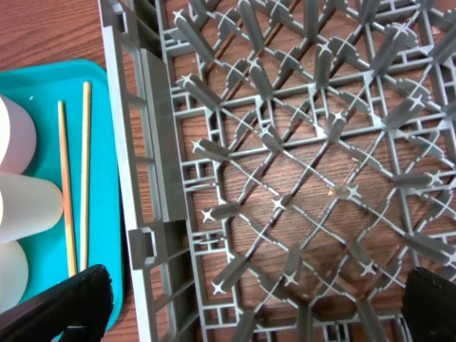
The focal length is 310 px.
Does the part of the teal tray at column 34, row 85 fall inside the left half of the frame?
yes
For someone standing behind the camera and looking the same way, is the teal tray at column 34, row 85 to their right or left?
left
